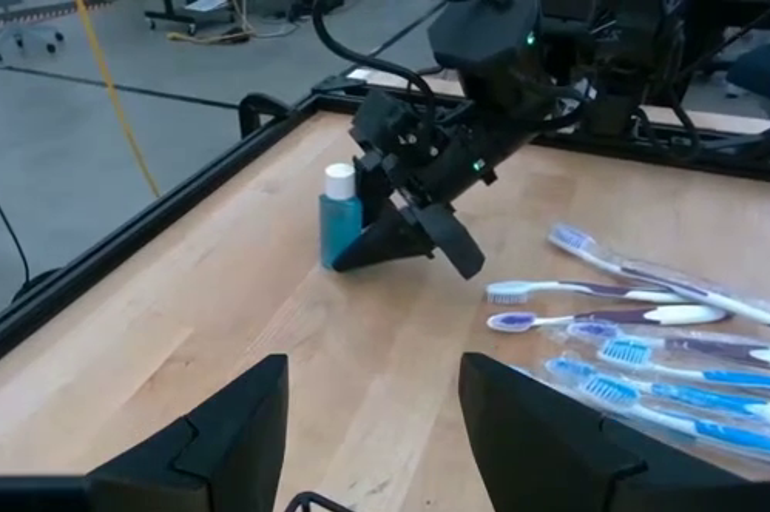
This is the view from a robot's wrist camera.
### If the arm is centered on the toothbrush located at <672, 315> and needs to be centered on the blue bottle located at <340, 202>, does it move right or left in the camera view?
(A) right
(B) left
B

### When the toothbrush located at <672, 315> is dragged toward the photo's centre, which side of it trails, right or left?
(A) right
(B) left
A

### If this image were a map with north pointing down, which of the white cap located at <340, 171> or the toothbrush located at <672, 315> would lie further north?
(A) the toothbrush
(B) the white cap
A

